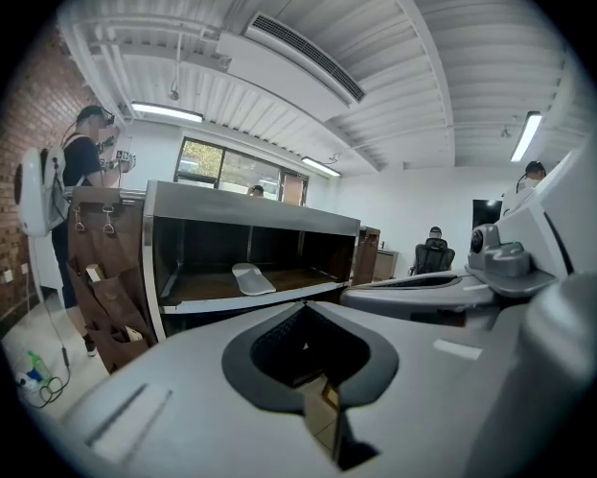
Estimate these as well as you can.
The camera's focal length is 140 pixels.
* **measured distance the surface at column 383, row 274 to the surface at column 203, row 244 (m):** 3.36
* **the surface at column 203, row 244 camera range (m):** 0.67
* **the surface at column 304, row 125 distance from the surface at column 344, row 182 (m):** 2.34
